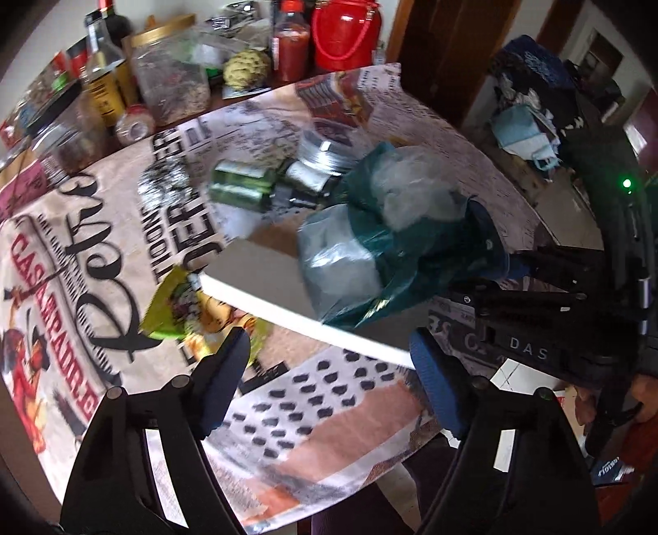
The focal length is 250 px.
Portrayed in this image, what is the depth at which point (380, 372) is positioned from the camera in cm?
17.2

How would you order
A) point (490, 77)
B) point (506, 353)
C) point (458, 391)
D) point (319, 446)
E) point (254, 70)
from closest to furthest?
1. point (458, 391)
2. point (506, 353)
3. point (319, 446)
4. point (254, 70)
5. point (490, 77)

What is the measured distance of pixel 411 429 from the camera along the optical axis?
0.15 metres

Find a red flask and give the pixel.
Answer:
(345,33)

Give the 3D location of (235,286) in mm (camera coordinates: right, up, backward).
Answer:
(-60, -14, -153)

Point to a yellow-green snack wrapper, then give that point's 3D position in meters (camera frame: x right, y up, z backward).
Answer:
[176,313], at (-0.110, -0.035, -0.156)

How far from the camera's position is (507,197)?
0.870 ft

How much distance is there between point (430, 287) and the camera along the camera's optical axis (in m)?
0.12

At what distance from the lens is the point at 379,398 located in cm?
16.4

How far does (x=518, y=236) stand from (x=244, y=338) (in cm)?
30.6

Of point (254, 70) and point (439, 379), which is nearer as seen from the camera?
point (439, 379)

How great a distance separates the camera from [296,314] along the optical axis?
0.489 ft

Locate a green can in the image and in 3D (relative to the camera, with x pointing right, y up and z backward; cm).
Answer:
(242, 189), at (-6.9, 6.0, -18.5)

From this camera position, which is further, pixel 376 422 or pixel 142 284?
pixel 142 284

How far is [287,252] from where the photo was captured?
0.666ft

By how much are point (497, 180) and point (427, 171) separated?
0.24 m

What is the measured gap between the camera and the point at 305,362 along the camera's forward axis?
17.0cm

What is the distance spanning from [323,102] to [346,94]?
4.9cm

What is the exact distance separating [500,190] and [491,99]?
1.53 meters

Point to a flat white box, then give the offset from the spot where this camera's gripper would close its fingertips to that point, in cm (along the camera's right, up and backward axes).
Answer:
[263,279], offset (-4.3, 2.5, -3.2)

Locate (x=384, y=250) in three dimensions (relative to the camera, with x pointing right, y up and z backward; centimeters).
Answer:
(2.8, 0.7, -12.6)
